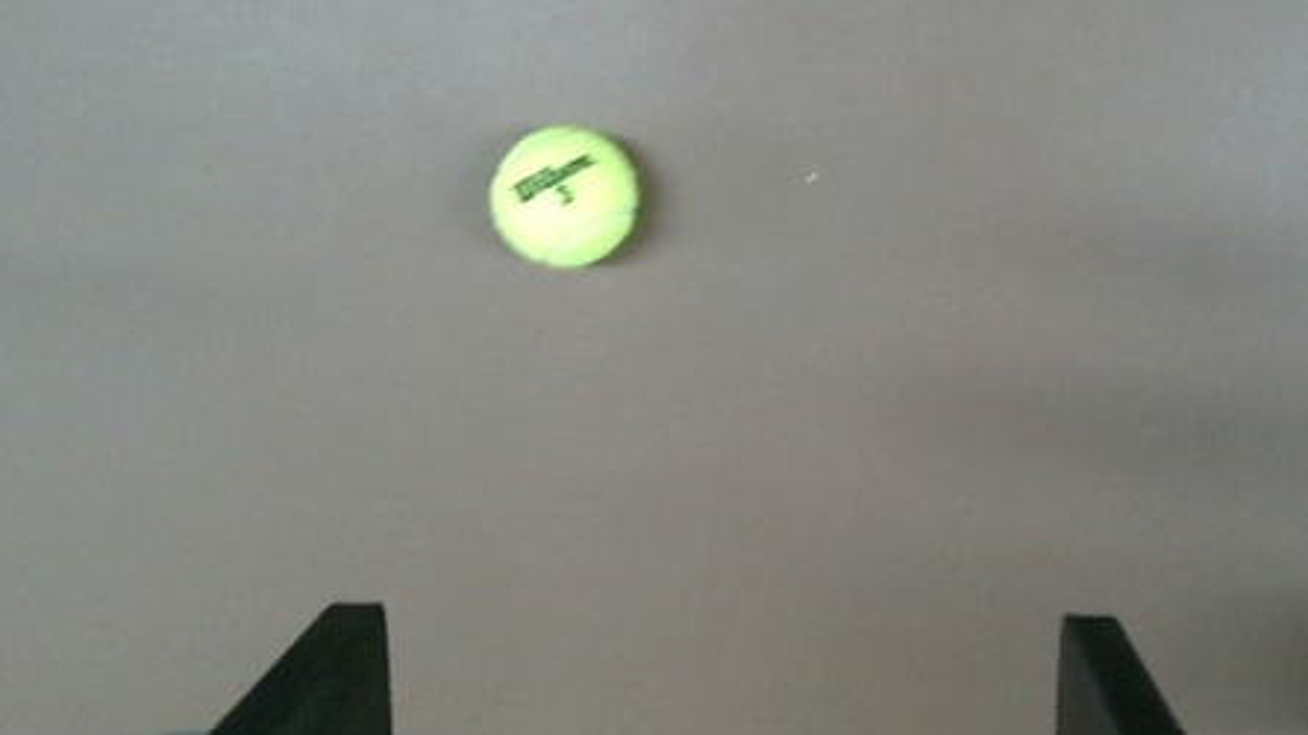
Q: Distance of the ball at 562,198 from the lens?
A. 99.9 centimetres
B. 53.4 centimetres
C. 28.5 centimetres
D. 15.2 centimetres
A: B.
Q: how wide is the ball at 562,198, more than 20 centimetres?
A. No
B. Yes
A: A.
